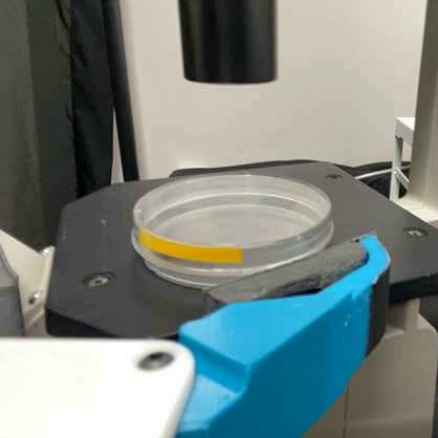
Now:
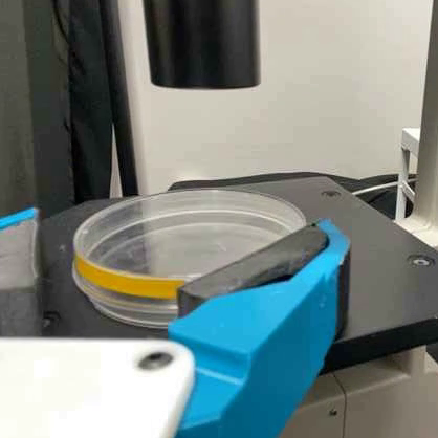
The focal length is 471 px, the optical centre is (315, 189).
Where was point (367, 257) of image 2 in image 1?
[368, 229]
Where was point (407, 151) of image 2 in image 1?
[400, 139]
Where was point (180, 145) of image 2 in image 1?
[180, 133]
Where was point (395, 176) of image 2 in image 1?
[389, 164]
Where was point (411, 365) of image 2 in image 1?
[405, 322]
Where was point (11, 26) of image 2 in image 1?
[14, 16]
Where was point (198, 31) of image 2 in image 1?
[227, 33]
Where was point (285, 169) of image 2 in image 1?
[282, 157]
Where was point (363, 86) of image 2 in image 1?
[357, 76]
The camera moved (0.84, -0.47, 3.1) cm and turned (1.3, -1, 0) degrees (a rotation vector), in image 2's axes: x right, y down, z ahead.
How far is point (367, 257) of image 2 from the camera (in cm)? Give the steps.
In image 1: (368, 229)
Lens distortion: small
Without the rotation = (368, 229) rotated by (-1.3, 1, 0) degrees = (376, 240)
Disparity in y = 240 - 257 = -17 px
Pixels from centre = 240 - 189 = 51 px
Depth = (focal length * move down - pixels from centre * move ahead) / disparity = (471 * (-0.47) - 51 * 3.1) / (-17) = (-221.37 - 158.1) / (-17) = -379.47 / (-17) = 22.3 cm
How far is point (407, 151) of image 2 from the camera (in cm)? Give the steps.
In image 1: (400, 139)
Lens distortion: small
Without the rotation = (400, 139) rotated by (-1.3, 1, 0) degrees = (408, 150)
Disparity in x = 408 - 407 = 1 px, too small to triangulate
Depth by eye: about 75.3 cm
